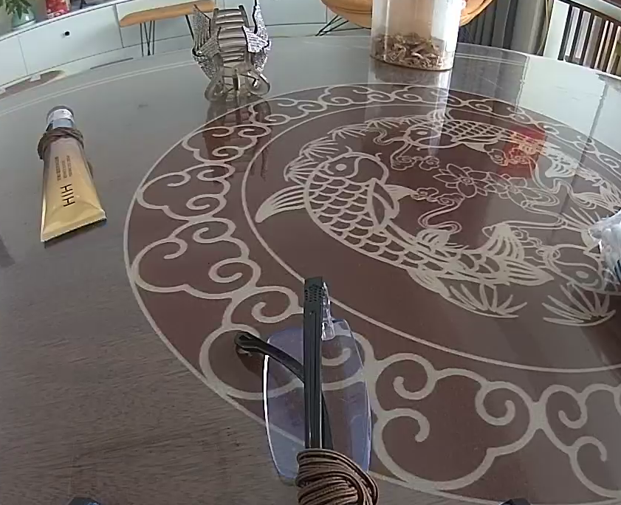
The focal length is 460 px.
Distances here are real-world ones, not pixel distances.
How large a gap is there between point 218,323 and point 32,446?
0.078m

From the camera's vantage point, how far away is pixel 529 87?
417mm

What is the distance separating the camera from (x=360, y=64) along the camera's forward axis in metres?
0.414

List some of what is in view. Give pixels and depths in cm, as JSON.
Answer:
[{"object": "table", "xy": [14, 379], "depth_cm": 13.7}]

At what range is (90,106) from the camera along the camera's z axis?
0.350m

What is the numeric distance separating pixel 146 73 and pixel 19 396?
0.367 metres

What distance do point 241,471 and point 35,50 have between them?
297.7cm

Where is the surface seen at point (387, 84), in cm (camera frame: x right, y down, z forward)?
(6.4, -14.6, 36.6)

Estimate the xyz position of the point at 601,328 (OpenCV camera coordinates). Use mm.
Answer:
(122, 24, 161)

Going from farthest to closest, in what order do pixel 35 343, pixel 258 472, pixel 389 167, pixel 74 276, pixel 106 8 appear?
pixel 106 8, pixel 389 167, pixel 74 276, pixel 35 343, pixel 258 472

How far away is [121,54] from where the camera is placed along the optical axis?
2.396 meters

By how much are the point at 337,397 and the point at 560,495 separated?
0.255 ft

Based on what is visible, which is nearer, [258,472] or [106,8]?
[258,472]

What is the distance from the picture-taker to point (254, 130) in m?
0.284

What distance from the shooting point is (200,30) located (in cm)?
30.1

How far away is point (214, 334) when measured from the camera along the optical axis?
0.153m

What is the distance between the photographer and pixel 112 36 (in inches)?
91.24

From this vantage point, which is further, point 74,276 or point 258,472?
point 74,276
